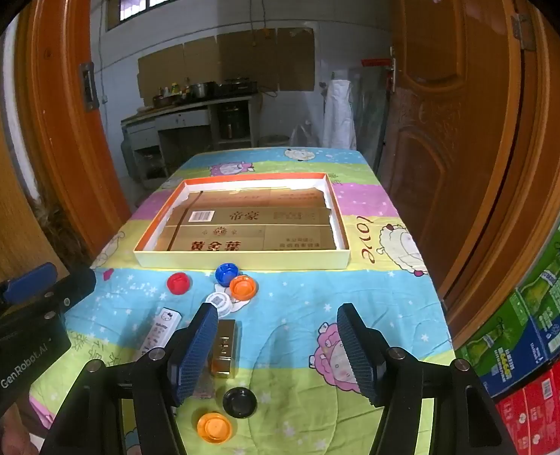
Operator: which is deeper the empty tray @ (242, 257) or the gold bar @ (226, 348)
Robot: the empty tray
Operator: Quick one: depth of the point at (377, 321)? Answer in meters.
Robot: 0.227 m
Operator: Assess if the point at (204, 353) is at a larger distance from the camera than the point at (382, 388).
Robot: yes
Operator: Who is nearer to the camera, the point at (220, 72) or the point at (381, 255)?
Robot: the point at (381, 255)
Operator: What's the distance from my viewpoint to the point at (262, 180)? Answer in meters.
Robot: 0.466 m
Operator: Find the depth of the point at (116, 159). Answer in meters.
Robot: 2.340 m
